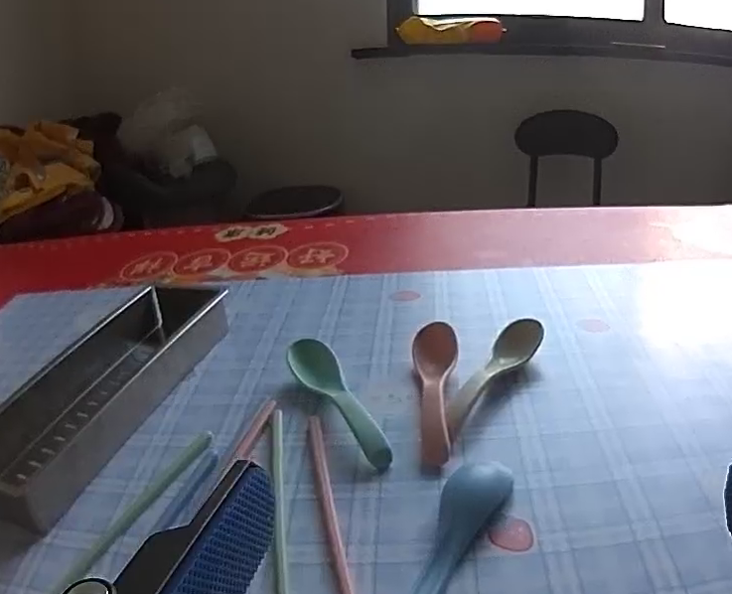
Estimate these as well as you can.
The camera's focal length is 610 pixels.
Compute the depth of the point at (508, 470) in camera coordinates.
Answer: 34.6 centimeters.
What depth would a depth sensor at the camera report for the point at (359, 268)?
Answer: 66.3 centimeters.
At what distance from the camera does the point at (701, 175) appear?
Answer: 143.5 centimeters.
So how far away from us is the point at (579, 453) in this picture?
Answer: 35.6 centimeters.
Depth of the point at (105, 256) from the viewer?
Answer: 78.9 centimeters.
